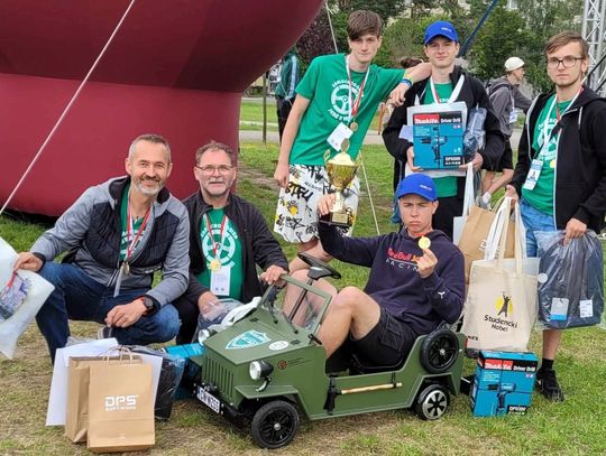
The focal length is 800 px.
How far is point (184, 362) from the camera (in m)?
3.832
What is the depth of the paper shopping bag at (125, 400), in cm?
325.2
